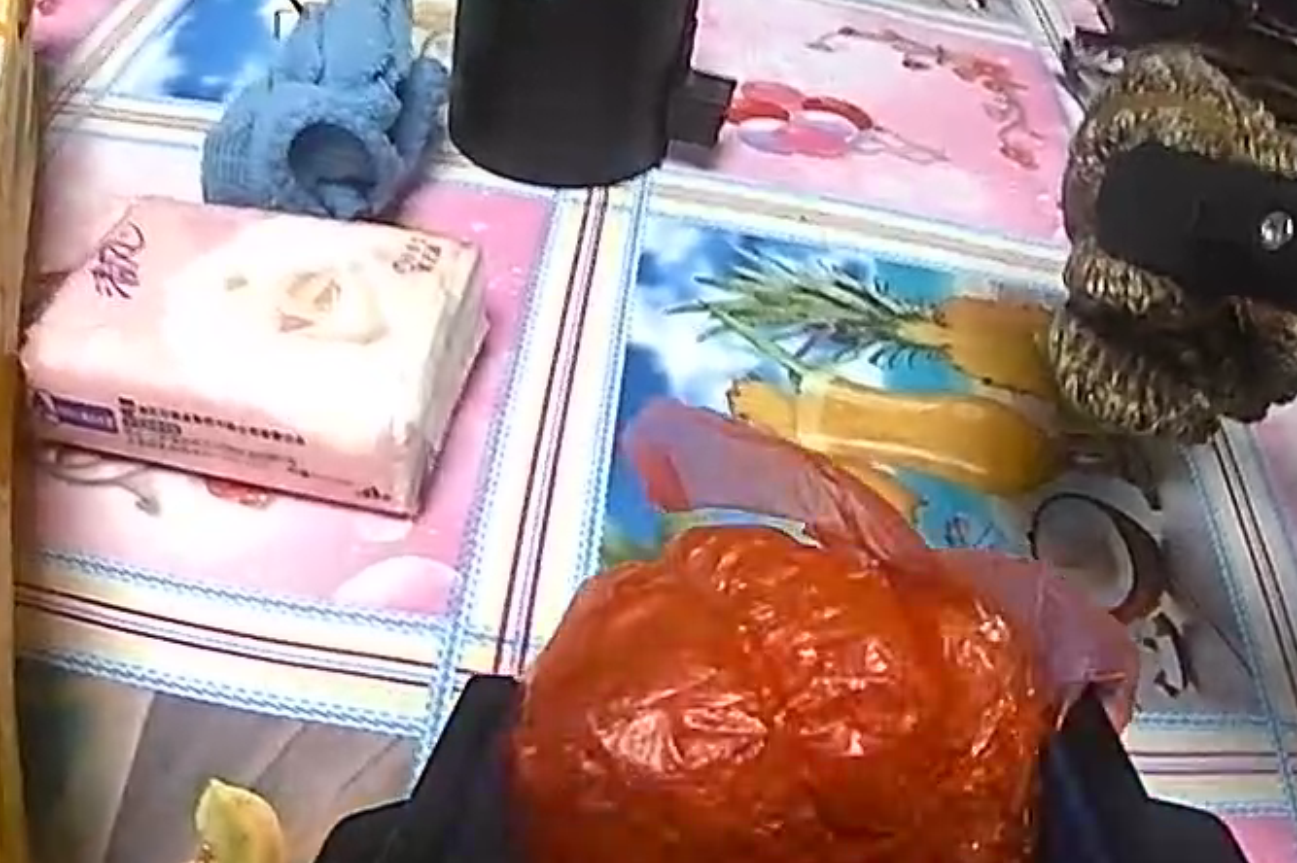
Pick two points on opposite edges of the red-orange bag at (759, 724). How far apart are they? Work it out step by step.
Actual size ≈ 4.9 cm
Endpoints: (526, 688), (1035, 767)
Size in pixels = sqrt((1035 - 526)^2 + (767 - 688)^2) = 515 px
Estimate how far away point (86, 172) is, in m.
0.255
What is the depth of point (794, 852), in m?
0.101
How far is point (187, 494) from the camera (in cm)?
19.7
